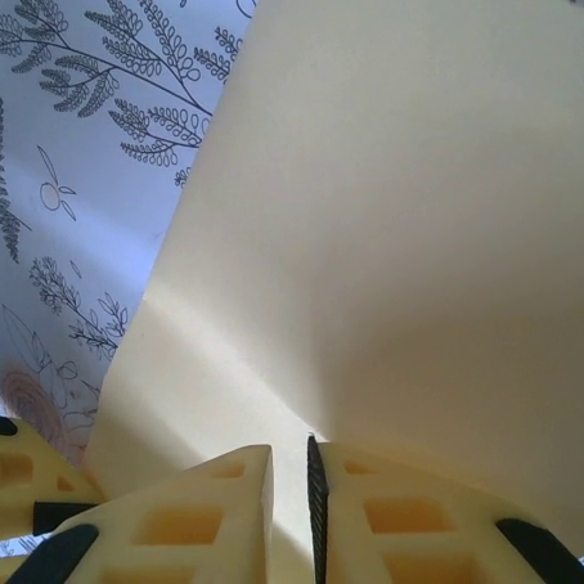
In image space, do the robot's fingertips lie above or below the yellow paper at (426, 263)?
below

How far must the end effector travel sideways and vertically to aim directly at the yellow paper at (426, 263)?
right 0.023 metres, then up 0.037 metres

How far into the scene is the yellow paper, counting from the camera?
0.087 metres

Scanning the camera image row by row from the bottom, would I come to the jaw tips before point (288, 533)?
no

